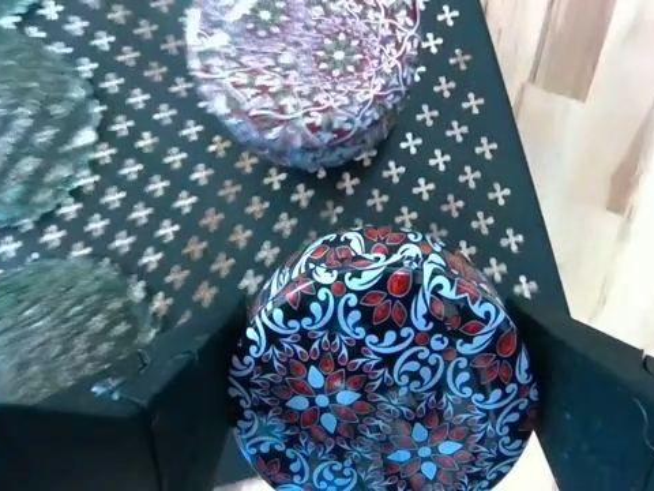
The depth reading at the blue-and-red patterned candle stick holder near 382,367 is 3.1 in.
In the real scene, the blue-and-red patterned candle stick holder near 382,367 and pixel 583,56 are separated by 11.3 in, point to point.
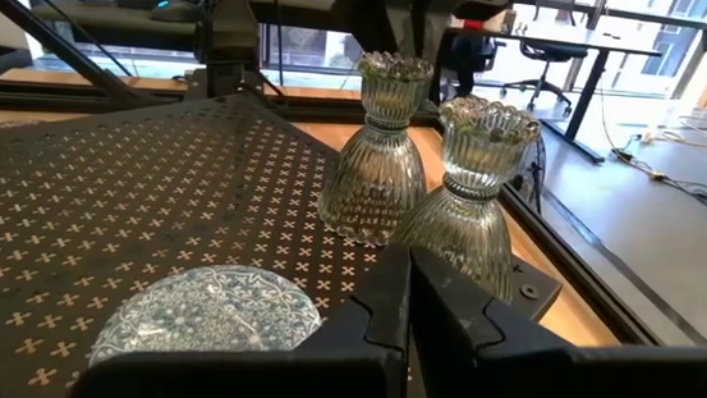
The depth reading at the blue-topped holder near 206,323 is 4.8 in.
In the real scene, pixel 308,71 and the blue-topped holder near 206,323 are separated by 135.7 in, point to point.
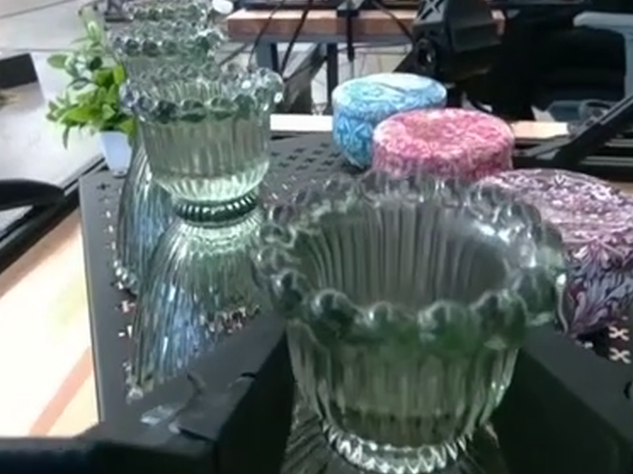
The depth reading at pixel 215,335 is 5.9 in.
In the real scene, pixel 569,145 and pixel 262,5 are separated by 51.9 in, point to point.
